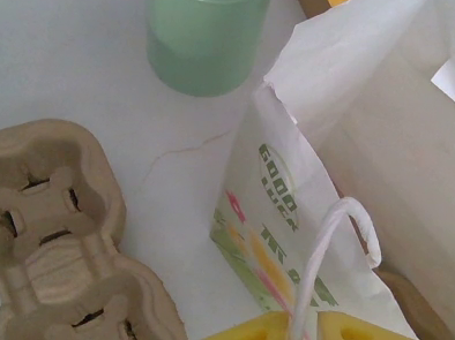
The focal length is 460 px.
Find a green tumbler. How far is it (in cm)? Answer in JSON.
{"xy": [204, 22], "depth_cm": 33.7}
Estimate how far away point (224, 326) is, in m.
0.371
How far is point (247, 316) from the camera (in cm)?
37.9
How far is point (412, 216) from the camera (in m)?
0.330
